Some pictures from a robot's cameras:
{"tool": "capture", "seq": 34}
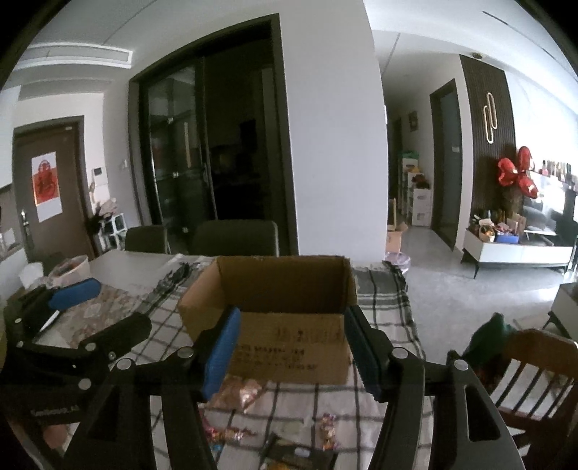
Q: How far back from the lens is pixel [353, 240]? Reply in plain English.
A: Pixel [353, 240] appears at a camera distance of 141 centimeters.
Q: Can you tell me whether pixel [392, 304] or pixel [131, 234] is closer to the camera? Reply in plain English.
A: Of pixel [392, 304] and pixel [131, 234], the shallower in depth is pixel [392, 304].
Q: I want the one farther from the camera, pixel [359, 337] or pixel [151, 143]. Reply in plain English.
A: Between pixel [359, 337] and pixel [151, 143], the greater distance from the camera belongs to pixel [151, 143].
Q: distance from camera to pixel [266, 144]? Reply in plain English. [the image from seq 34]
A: The camera's distance to pixel [266, 144] comes out to 145 centimeters.
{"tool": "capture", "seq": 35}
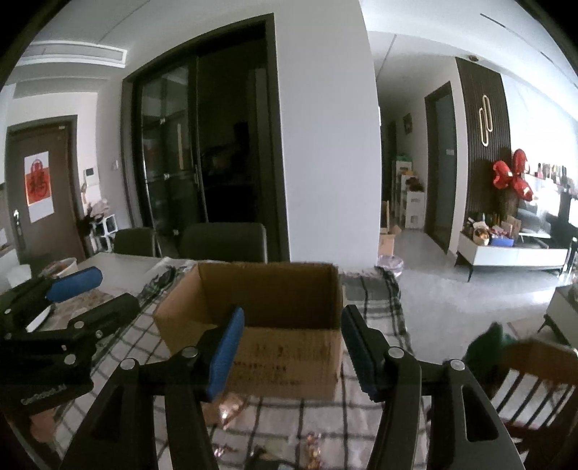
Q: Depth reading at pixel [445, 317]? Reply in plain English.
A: The range from the camera to pixel [445, 317] is 129 centimeters.
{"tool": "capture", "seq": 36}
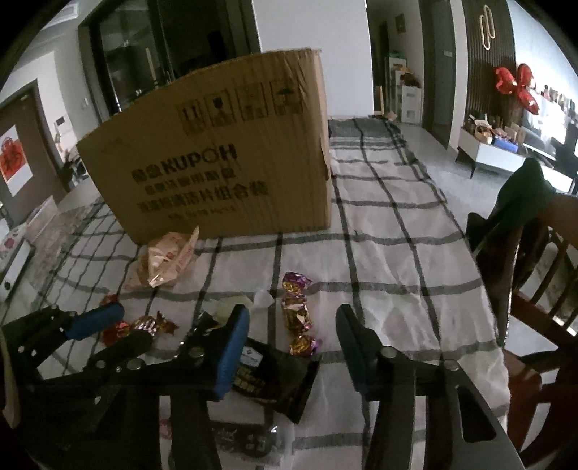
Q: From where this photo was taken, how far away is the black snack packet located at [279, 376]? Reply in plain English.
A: The black snack packet located at [279, 376] has a depth from the camera of 11 centimeters.
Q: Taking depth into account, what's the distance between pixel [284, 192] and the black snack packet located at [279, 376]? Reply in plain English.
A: The vector from pixel [284, 192] to the black snack packet located at [279, 376] has a length of 13 centimeters.
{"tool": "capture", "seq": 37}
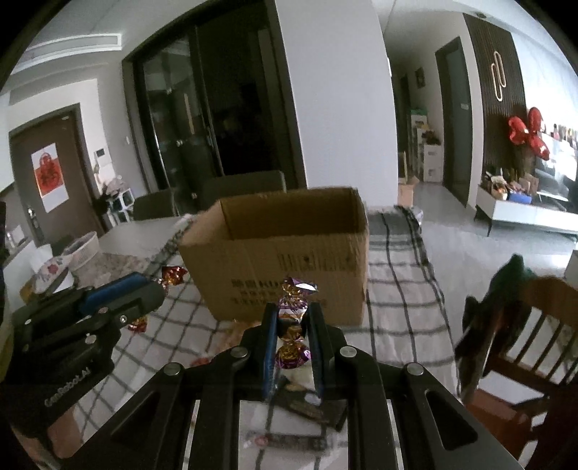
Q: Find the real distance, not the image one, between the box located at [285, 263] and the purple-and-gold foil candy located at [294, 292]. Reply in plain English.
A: The purple-and-gold foil candy located at [294, 292] lies at a distance from the box located at [285, 263] of about 13 centimeters.
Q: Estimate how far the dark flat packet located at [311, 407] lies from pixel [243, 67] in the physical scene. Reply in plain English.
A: The segment joining pixel [243, 67] and the dark flat packet located at [311, 407] has a length of 181 centimeters.
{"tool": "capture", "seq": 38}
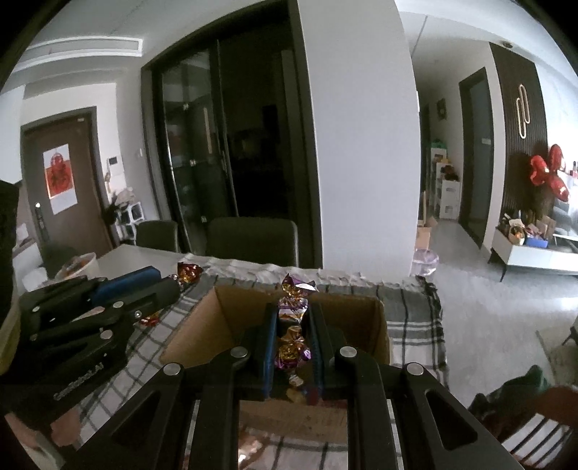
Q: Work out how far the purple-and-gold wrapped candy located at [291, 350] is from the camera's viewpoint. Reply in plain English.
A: The purple-and-gold wrapped candy located at [291, 350] sits 11 centimeters from the camera.
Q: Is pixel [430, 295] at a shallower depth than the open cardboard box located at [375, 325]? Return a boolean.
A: false
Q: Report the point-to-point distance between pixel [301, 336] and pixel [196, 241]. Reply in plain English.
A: The distance of pixel [301, 336] from pixel [196, 241] is about 210 centimeters.
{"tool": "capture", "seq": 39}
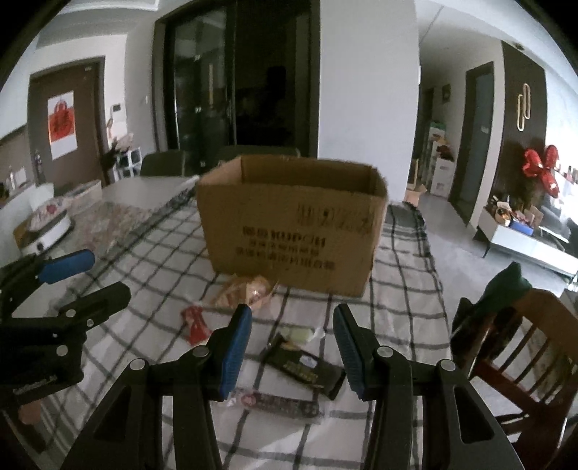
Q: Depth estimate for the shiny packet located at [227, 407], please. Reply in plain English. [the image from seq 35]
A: The picture puts the shiny packet located at [227, 407] at a depth of 22 centimeters.
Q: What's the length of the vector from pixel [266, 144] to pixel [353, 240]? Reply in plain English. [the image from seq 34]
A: The distance of pixel [266, 144] from pixel [353, 240] is about 90 centimeters.
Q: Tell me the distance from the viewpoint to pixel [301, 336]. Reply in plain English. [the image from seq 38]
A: Looking through the camera, pixel [301, 336] is about 10 centimeters away.
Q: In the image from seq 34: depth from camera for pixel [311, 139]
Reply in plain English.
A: The z-distance from the camera to pixel [311, 139] is 122 centimeters.
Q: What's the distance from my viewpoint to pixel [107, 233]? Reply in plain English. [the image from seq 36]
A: The range from the camera to pixel [107, 233] is 27 centimeters.
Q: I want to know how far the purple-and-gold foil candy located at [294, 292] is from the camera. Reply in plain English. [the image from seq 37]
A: The distance between the lens and the purple-and-gold foil candy located at [294, 292] is 11 centimeters.
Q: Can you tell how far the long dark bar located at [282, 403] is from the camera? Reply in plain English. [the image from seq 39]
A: Measured from the camera, the long dark bar located at [282, 403] is 17 centimeters away.
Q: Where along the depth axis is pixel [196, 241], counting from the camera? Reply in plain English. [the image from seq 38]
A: The depth at pixel [196, 241] is 199 centimeters.
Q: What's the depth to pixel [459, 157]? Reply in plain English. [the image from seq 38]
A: Pixel [459, 157] sits 239 centimeters from the camera.
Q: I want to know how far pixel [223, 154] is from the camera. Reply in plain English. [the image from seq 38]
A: The depth of pixel [223, 154] is 146 centimeters.
